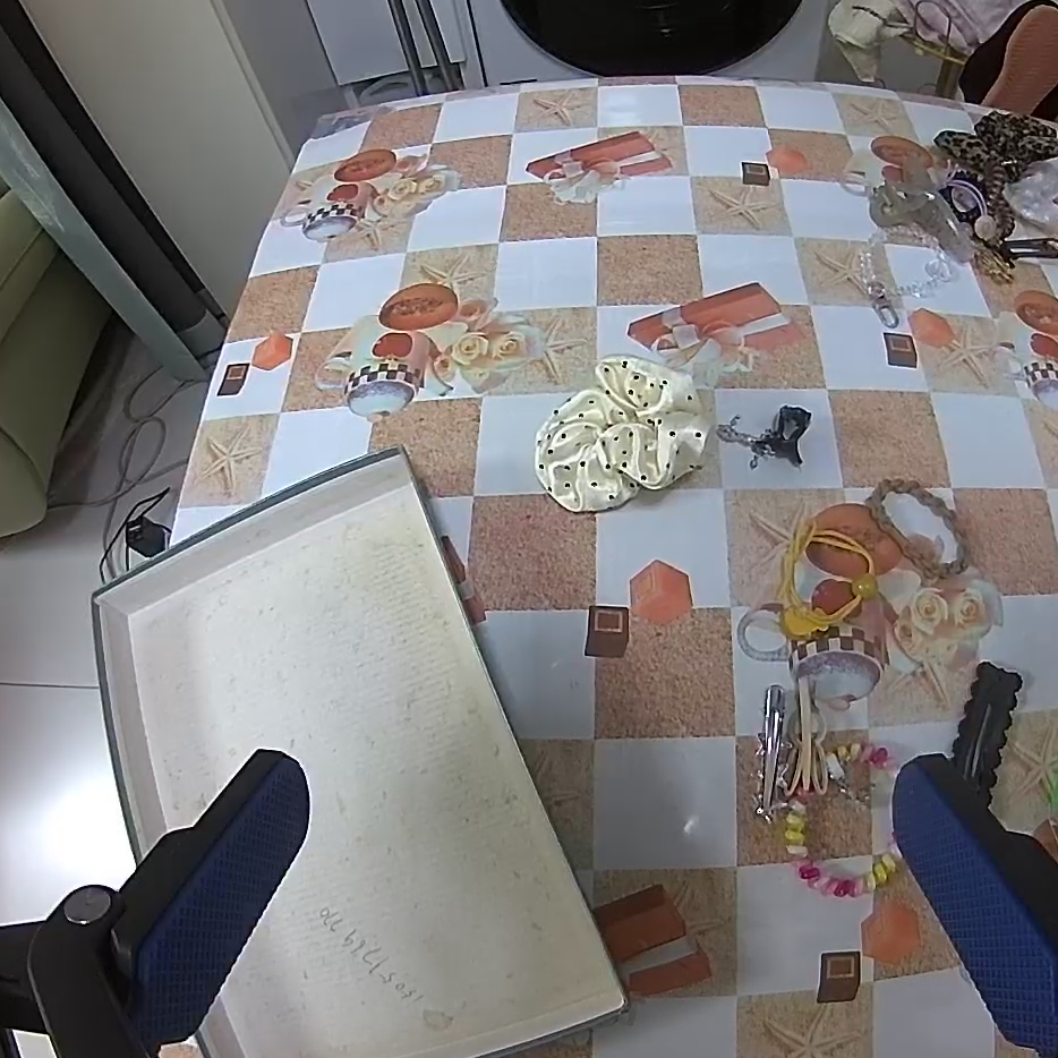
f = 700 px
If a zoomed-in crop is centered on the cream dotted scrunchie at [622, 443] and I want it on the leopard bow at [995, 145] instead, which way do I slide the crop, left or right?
Right
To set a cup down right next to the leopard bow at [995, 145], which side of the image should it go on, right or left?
Right
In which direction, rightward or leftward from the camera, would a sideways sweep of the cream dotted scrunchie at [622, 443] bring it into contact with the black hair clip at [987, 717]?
Rightward
